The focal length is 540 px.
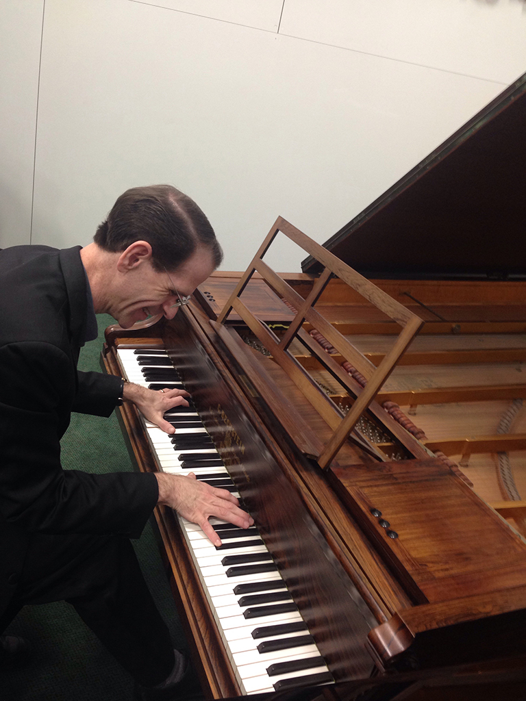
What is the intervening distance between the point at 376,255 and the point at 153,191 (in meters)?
1.29

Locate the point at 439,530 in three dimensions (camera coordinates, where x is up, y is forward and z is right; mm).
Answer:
(-428, 1293, 420)

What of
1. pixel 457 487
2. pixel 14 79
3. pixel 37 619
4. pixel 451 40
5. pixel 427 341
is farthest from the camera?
pixel 451 40

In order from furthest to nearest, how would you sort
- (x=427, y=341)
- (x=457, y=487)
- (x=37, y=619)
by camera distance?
(x=427, y=341), (x=37, y=619), (x=457, y=487)

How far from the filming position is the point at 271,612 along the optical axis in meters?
1.33

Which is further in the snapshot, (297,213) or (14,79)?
(297,213)

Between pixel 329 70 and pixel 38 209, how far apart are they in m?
2.47

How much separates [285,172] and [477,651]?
157 inches

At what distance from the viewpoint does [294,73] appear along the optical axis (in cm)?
414

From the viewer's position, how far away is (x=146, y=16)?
3662 millimetres

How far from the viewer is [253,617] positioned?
4.33 feet

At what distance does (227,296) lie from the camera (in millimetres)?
2320

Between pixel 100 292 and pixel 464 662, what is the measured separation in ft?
4.11

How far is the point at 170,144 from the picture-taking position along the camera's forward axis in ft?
13.5

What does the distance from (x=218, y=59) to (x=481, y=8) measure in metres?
2.12

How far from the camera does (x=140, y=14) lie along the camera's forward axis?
3648mm

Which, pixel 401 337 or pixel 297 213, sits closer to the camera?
pixel 401 337

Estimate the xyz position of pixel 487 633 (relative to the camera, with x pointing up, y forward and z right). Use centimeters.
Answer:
(-59, 112, 46)

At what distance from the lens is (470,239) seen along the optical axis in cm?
251

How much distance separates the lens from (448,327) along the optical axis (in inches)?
102

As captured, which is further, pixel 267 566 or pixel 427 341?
pixel 427 341

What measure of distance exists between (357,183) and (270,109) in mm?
1020

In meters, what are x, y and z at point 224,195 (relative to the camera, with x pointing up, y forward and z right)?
(1.27, 4.46, -0.31)
